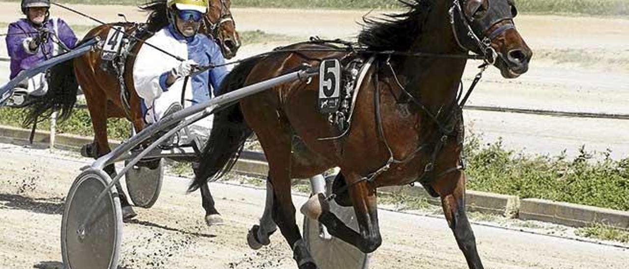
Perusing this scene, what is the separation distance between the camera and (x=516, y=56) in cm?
870

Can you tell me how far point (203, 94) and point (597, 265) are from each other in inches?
110

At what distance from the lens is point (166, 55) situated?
1320cm

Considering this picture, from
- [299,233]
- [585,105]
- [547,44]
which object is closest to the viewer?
[299,233]

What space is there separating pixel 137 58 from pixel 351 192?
4.11 metres

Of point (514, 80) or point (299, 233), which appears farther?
point (514, 80)

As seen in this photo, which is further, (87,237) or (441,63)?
(87,237)

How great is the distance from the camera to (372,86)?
9.77m

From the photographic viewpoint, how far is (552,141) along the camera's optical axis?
20.3m

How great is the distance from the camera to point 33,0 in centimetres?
1650

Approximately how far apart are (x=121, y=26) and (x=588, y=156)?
3730 mm

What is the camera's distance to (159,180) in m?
15.1

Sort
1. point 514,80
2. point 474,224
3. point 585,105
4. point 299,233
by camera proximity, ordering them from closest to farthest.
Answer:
point 299,233, point 474,224, point 585,105, point 514,80

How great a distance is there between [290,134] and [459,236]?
1.70 m

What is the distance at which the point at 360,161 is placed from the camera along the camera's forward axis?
9.72 metres

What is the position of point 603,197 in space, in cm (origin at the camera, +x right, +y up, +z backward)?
(193, -42, -1439)

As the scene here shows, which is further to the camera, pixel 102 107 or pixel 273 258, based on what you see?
pixel 102 107

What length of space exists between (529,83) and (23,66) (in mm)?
12805

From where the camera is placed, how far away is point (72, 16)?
56.9 metres

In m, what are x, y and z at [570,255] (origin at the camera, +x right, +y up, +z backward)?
(1.50, -0.71, -12.62)

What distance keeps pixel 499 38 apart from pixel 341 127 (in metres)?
1.20

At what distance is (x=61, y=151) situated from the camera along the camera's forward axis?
20411mm

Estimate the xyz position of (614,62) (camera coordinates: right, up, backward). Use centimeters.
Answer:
(438, 106, -3147)
